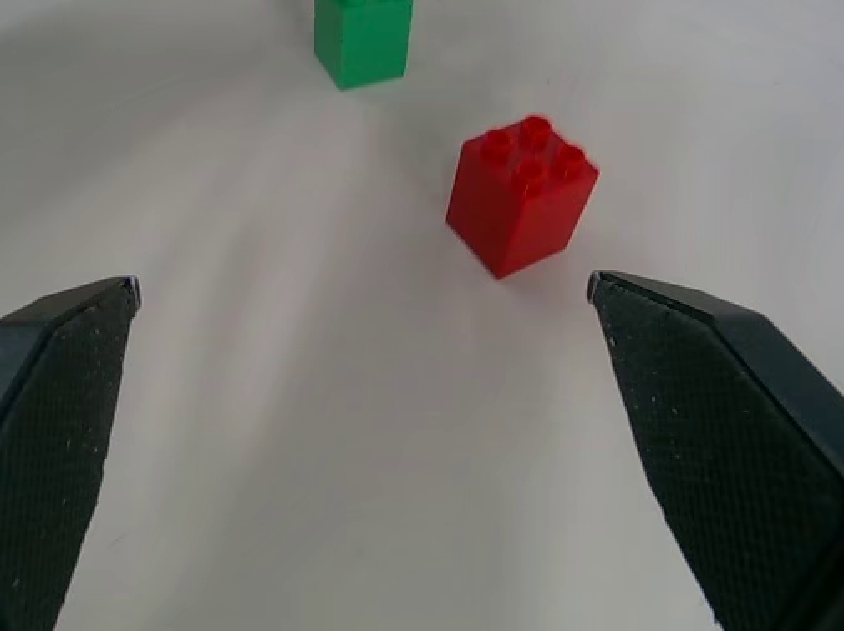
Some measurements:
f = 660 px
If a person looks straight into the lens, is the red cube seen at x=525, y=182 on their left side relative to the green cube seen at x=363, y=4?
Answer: Yes
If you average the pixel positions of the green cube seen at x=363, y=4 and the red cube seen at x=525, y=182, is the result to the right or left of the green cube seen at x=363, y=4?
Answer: Right
